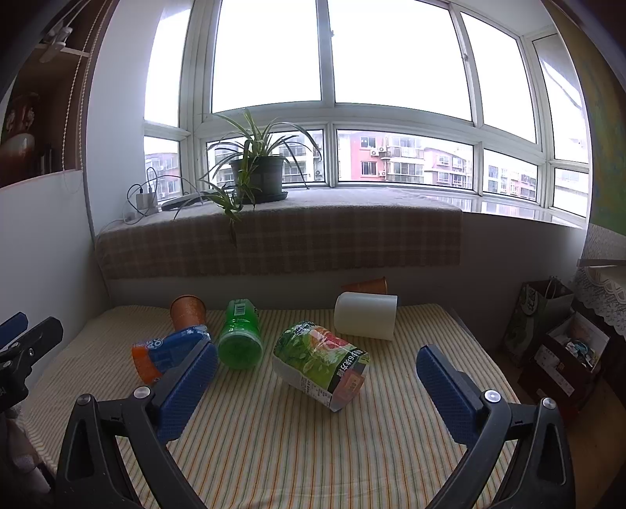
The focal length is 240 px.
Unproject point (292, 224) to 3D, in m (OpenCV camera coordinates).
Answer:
(-0.042, -0.092, 0.458)

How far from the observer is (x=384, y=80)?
0.96 m

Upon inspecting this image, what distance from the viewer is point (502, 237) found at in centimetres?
46.8

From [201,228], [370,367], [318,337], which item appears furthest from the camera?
[201,228]

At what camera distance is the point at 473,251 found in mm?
480

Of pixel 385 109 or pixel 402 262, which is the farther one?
pixel 385 109

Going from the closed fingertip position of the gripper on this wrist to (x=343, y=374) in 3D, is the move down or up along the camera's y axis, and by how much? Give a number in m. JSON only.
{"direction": "down", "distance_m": 0.065}

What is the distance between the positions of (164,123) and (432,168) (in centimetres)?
141.6

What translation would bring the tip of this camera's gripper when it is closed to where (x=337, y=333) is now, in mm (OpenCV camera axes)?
(39, 69, 272)

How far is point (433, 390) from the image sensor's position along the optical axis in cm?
8.4

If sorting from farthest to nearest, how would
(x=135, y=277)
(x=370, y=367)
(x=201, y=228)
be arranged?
(x=135, y=277) → (x=201, y=228) → (x=370, y=367)

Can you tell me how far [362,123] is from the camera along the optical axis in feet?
3.38

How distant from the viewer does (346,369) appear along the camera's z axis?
0.745ft

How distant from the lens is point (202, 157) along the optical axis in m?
1.06

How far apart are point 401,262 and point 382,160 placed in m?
0.88

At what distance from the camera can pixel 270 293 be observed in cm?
51.3

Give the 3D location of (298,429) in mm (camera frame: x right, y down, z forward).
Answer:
(-18, 180, 234)

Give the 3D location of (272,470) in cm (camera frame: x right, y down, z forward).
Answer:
(-4.3, 20.3, 18.1)

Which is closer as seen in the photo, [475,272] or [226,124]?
[475,272]

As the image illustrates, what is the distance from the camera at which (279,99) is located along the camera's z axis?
0.98 m

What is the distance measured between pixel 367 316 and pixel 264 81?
1246 millimetres

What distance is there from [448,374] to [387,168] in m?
1.28

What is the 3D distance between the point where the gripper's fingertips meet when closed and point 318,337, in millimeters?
145

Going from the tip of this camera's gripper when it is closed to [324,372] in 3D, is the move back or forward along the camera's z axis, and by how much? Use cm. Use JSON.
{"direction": "forward", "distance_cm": 10.5}

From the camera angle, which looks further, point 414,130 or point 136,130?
point 414,130

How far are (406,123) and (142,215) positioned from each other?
1254mm

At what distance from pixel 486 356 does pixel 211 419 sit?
1.348 feet
